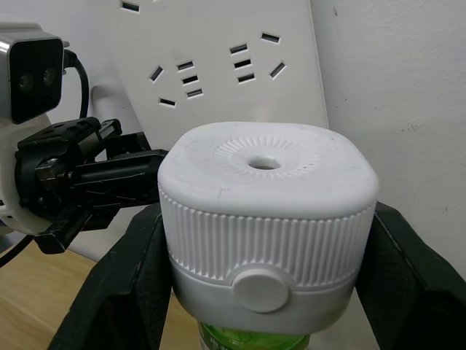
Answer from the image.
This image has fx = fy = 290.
Viewing this photo on a small screen that starts at the top and scrolls down, which of the white rounded plastic heater or the green liquid bottle at pixel (215, 338) comes into view last?

the green liquid bottle

Reading the photo as a north-up map, which of the white rounded plastic heater or the green liquid bottle at pixel (215, 338) would you reach first when walking in from its southern edge?

the green liquid bottle

